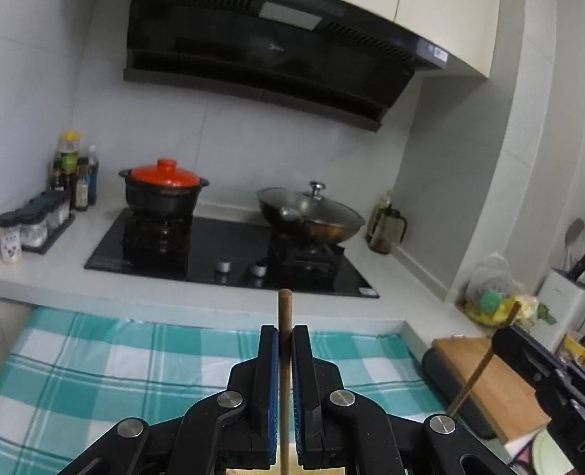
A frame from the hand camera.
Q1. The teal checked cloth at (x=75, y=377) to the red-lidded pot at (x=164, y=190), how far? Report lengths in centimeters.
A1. 47.0 cm

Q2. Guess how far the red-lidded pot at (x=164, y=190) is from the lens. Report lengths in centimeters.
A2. 72.2 cm

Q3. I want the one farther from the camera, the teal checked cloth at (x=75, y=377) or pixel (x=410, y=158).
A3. pixel (x=410, y=158)

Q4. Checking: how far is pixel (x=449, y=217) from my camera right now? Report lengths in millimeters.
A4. 942 mm

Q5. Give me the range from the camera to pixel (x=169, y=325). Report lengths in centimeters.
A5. 59.7 cm

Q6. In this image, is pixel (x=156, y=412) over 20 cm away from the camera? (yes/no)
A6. yes

